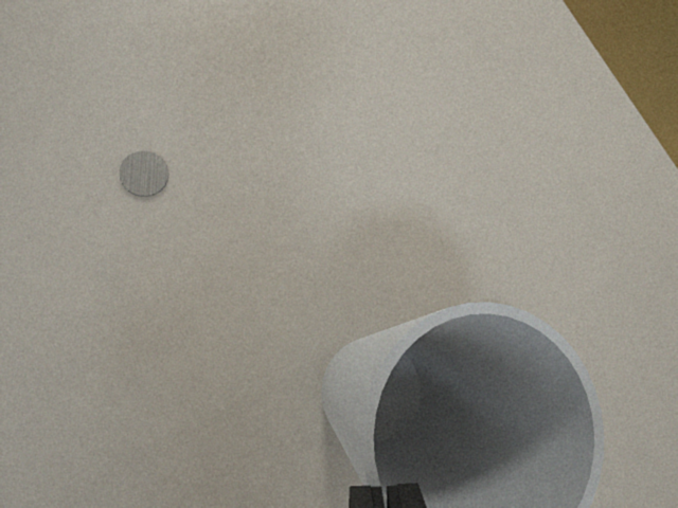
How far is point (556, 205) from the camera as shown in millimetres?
257

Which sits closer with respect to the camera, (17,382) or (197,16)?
(17,382)

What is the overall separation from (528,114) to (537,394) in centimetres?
16.2

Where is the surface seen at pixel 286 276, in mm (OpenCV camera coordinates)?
(-23, 10, 220)

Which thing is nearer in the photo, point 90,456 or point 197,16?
point 90,456

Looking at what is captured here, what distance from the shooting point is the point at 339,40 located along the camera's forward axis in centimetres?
24.3

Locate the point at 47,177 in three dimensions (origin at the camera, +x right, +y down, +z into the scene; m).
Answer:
(-0.118, -0.031, 0.204)

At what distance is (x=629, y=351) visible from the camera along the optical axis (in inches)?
10.00

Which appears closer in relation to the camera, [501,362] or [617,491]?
[501,362]

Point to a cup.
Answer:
(469,411)

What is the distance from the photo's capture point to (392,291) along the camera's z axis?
23.0 cm

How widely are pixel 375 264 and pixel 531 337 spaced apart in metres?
0.100

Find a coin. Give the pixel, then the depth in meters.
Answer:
[144,174], 0.211 meters

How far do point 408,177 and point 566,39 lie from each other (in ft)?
0.411

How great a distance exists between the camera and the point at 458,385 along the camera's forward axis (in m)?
0.193

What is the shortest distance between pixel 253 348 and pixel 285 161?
8.4 cm

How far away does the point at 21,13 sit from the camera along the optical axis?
0.692ft

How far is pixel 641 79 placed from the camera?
142.7 cm

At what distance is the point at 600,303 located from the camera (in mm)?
254
